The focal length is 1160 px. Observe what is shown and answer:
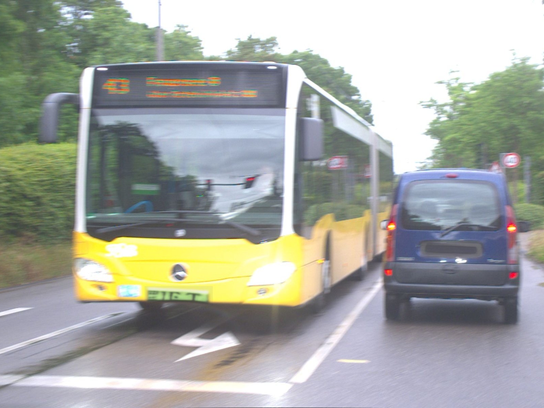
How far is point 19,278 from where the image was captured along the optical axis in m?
20.0

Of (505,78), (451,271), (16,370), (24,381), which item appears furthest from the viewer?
(505,78)

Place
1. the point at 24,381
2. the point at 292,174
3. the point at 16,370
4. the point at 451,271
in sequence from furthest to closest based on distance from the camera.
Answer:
the point at 451,271 → the point at 292,174 → the point at 16,370 → the point at 24,381

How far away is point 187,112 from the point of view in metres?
12.6

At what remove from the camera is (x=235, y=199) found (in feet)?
41.3

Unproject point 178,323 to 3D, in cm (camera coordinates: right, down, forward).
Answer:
(-101, 128, 1255)

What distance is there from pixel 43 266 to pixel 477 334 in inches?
428

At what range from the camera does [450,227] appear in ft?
42.7

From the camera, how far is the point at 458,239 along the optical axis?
42.4ft

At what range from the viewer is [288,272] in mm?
12254

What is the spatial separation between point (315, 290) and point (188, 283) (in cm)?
149

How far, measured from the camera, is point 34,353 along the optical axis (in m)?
10.7

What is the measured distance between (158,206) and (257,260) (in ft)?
6.47

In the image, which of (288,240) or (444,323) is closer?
(288,240)

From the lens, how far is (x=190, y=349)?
35.9 ft

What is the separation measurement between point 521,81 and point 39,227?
104ft

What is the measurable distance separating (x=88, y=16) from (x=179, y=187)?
6495cm

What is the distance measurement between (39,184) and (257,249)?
33.3 feet

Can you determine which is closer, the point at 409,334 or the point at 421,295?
the point at 409,334

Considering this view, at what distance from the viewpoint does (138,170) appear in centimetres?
1442

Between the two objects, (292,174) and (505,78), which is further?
(505,78)

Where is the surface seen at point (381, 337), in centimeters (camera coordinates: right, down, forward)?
(113, 137, 1204)

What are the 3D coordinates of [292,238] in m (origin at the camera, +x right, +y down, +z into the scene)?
(0.21, 0.36, 12.35)
